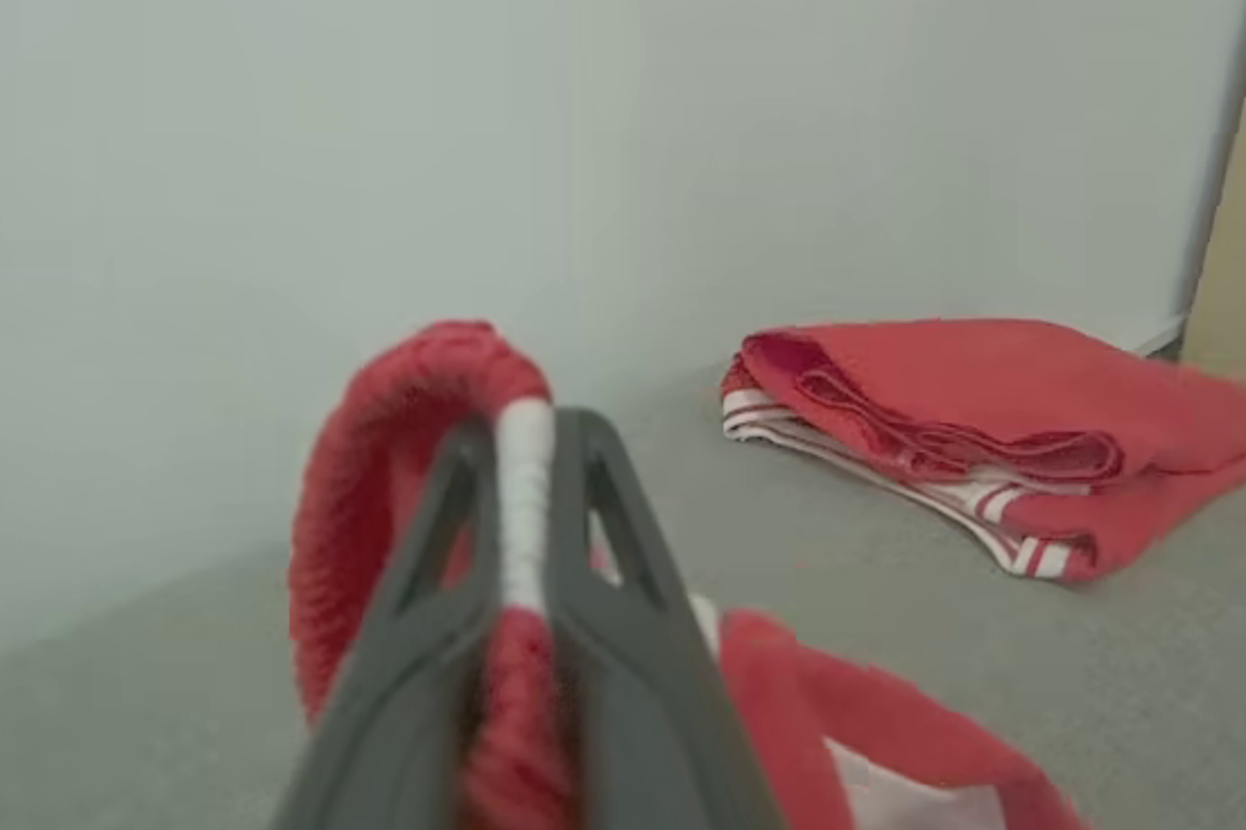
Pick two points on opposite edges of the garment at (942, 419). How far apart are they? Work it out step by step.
Physical span ≈ 19.7 cm
Endpoints: (738, 353), (1205, 504)
Span in the image = √((1205 − 738)² + (504 − 353)²) = 491 px
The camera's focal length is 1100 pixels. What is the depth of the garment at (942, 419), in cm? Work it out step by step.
Depth = focal length × physical span / span in the image = 1100 × 19.7 / 491 = 44.1 cm
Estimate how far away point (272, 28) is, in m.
0.528
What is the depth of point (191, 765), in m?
0.318
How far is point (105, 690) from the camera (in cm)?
35.5
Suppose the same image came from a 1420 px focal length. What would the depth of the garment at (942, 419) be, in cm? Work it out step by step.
Depth = focal length × physical span / span in the image = 1420 × 19.7 / 491 = 57.0 cm
